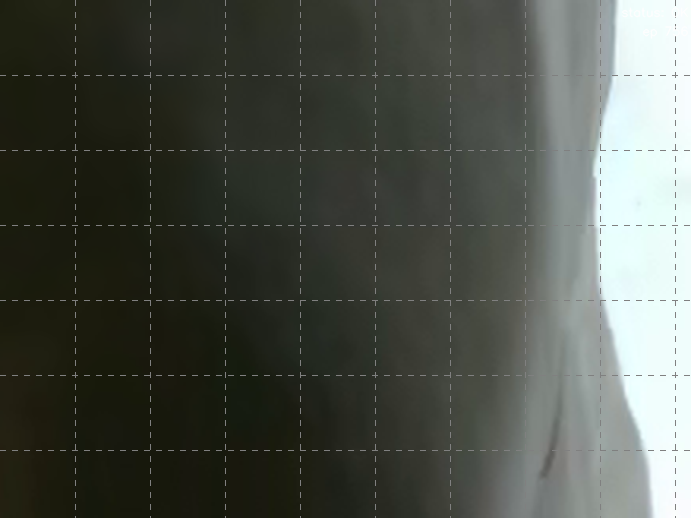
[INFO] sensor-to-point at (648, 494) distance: 27.3 cm
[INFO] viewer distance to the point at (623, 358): 26.1 cm
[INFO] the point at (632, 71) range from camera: 23.1 cm
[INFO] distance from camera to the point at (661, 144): 23.5 cm
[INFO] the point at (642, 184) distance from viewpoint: 24.1 cm
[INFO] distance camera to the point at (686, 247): 24.1 cm
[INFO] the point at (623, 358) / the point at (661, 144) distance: 5.8 cm
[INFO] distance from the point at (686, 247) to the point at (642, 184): 1.8 cm
